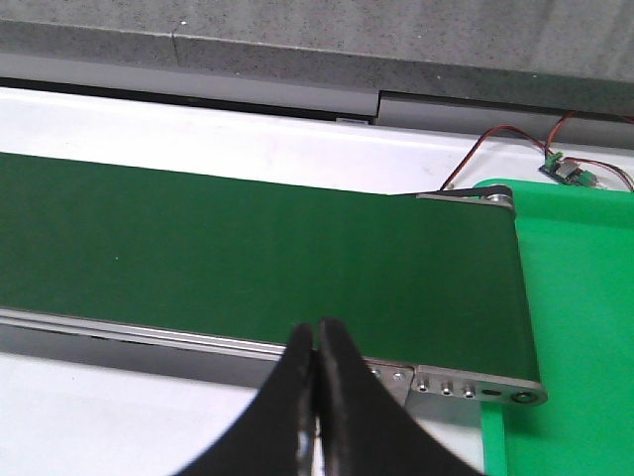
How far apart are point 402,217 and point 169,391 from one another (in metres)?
0.220

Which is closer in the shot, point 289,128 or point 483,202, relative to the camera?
point 483,202

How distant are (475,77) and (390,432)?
0.491 meters

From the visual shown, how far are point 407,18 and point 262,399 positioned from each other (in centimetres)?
55.8

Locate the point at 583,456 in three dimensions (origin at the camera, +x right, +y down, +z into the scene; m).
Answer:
(0.182, 0.155, 0.332)

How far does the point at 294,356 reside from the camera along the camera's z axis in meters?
0.093

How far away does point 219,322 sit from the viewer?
1.055 feet

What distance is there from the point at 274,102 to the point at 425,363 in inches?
15.03

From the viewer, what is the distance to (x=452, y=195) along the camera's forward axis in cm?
41.4

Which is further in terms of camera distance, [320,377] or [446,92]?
[446,92]

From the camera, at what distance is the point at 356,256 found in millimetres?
361

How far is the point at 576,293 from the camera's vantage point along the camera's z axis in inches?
16.58

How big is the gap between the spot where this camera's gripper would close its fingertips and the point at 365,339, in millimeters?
206

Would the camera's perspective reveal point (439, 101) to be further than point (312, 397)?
Yes

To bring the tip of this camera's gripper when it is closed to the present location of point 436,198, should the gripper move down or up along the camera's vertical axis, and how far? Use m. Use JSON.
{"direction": "up", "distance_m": 0.055}

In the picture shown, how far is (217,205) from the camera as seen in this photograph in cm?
39.1

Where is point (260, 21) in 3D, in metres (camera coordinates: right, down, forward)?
(-0.060, -0.227, 0.544)

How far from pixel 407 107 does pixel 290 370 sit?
51.2 centimetres

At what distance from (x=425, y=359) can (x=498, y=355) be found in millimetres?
46

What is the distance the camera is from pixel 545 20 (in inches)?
22.08

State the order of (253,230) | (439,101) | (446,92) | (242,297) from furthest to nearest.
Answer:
(439,101) > (446,92) > (253,230) > (242,297)

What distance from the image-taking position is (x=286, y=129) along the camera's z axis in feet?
1.859

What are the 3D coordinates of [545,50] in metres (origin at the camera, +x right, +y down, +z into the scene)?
(0.243, -0.185, 0.516)

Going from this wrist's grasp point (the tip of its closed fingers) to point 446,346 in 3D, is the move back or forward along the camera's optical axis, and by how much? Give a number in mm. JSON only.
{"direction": "forward", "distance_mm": 196}

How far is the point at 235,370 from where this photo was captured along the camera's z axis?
13.55 inches

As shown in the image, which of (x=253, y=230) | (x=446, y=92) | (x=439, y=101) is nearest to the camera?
(x=253, y=230)

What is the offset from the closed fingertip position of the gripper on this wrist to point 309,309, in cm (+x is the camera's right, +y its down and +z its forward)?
(-0.6, 2.4, 21.3)
